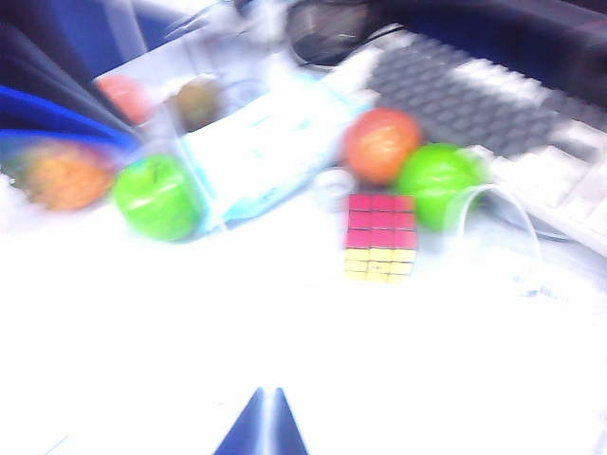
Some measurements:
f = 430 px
<question>Give the lateral move that would center the gripper on the keyboard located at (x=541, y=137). In mm, please. Answer in JSON. Use signs: + is right.</question>
<answer>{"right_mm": 226}</answer>
<question>What's the along-axis gap between the gripper tips and the keyboard (mm)? Answer in JSON.</question>
<answer>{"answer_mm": 344}</answer>
